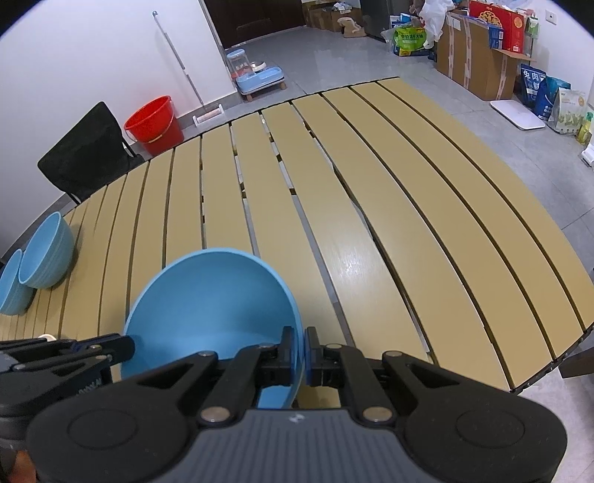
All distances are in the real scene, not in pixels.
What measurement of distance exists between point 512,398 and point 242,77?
6.190ft

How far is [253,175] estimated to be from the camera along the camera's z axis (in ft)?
1.147

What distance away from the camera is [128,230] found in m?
0.363

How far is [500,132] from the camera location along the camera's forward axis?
98.2 cm

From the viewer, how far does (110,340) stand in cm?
15.5

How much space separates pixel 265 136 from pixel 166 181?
0.176 meters

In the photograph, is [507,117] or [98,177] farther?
[507,117]

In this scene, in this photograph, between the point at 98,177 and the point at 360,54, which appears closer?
the point at 98,177

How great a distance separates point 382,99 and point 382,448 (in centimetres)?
48.8

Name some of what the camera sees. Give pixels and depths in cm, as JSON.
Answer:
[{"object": "table", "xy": [356, 263], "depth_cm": 25.4}]

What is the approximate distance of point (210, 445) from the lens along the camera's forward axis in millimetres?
45

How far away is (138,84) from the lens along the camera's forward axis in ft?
3.823

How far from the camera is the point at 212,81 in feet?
4.393

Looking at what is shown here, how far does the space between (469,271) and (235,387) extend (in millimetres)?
236

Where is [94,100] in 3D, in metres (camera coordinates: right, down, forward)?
(-1.273, -1.046, 1.109)

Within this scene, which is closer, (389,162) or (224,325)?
(224,325)

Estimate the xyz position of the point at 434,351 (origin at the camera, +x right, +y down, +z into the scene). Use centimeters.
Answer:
(11.0, 6.7, 19.9)

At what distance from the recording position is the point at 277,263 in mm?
273
